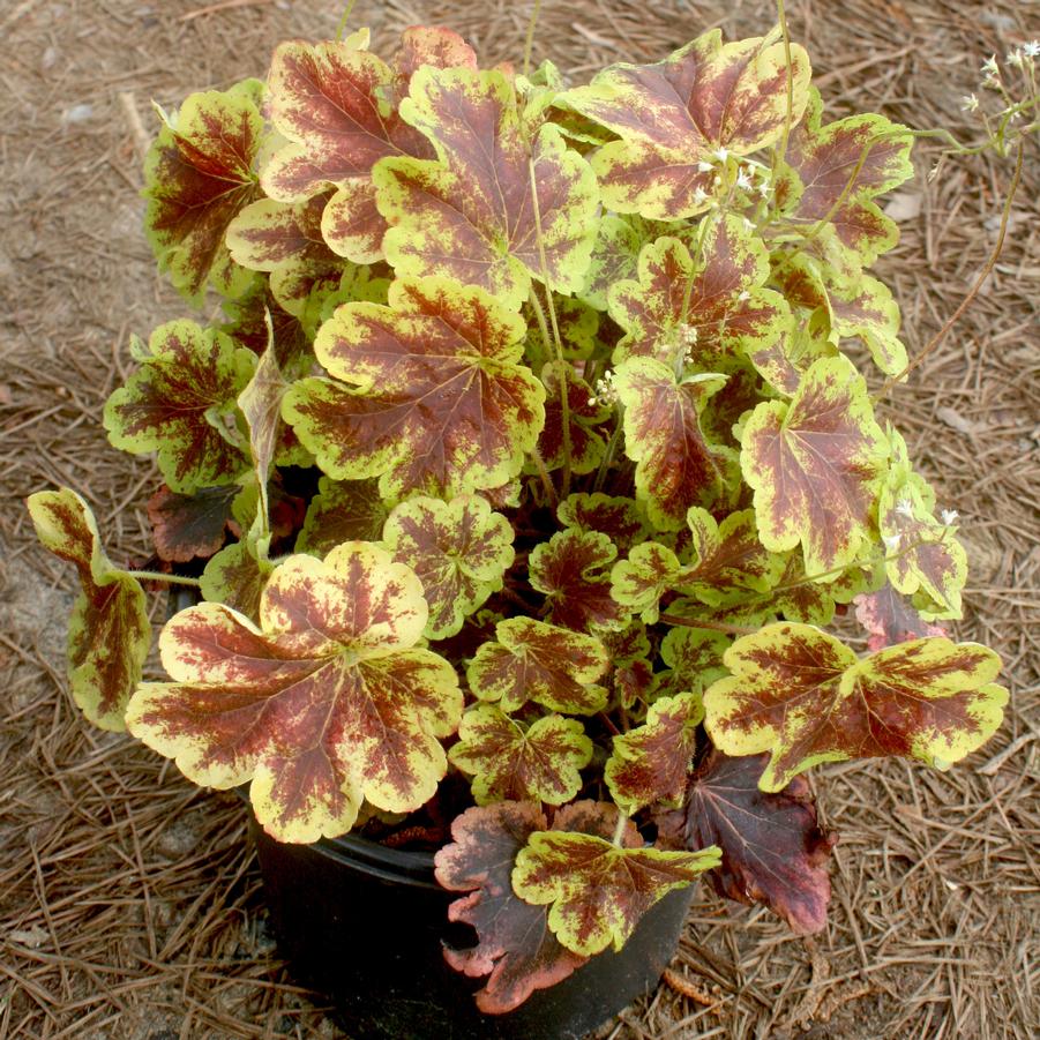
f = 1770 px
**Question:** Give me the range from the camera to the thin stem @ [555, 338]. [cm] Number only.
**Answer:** 62.4

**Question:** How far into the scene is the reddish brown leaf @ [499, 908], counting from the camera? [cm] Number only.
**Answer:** 62.5

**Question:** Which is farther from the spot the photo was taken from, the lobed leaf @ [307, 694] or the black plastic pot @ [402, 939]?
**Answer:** black plastic pot

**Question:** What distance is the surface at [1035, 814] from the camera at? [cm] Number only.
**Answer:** 89.8

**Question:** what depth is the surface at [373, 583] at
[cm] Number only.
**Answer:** 56.3

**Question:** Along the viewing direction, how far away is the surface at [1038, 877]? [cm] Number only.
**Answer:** 87.2

